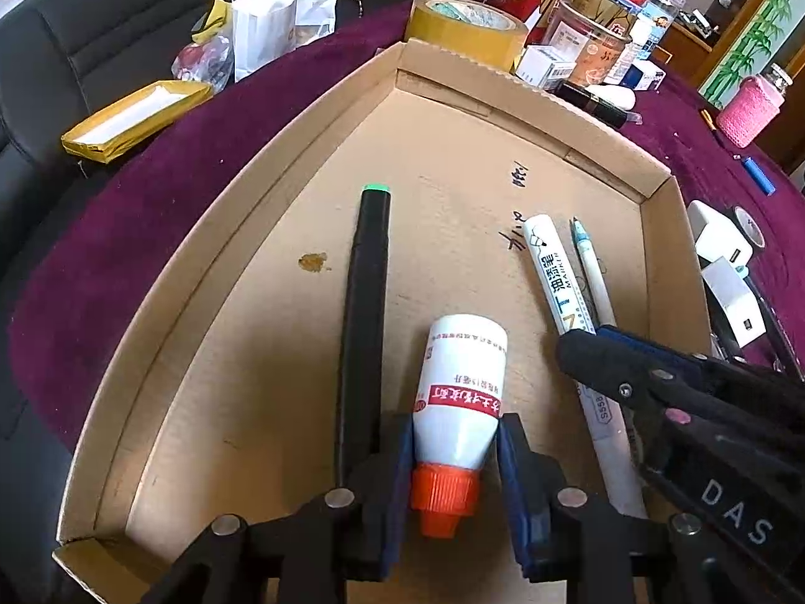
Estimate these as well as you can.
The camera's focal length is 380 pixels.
To centre the shallow cardboard box at (210, 255) in view, should the wrist camera pan left or right?
left
If you stood facing the lens, would the white marker at (552, 273) be on your right compared to the black marker at (366, 311)?
no
